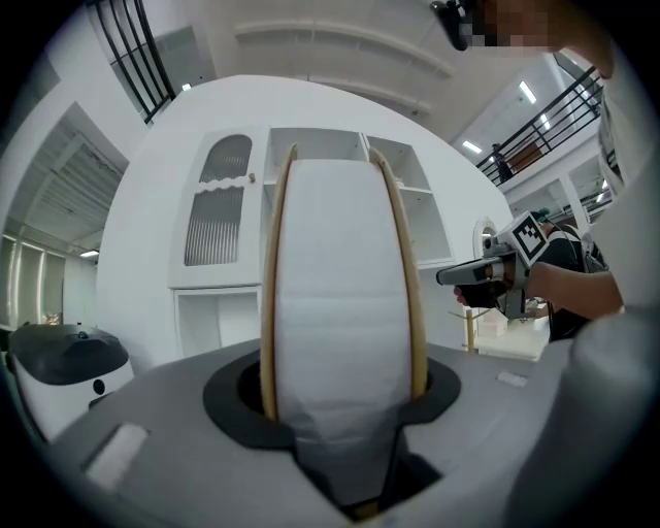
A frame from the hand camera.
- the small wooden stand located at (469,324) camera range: 39.0 cm
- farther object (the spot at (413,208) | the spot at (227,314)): the spot at (413,208)
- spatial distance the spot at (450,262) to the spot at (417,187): 39.2 cm
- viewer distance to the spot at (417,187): 65.1 cm
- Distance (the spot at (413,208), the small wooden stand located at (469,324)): 54.4 cm
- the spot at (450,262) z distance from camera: 50.7 cm
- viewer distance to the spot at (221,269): 36.3 cm
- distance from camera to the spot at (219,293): 36.6 cm
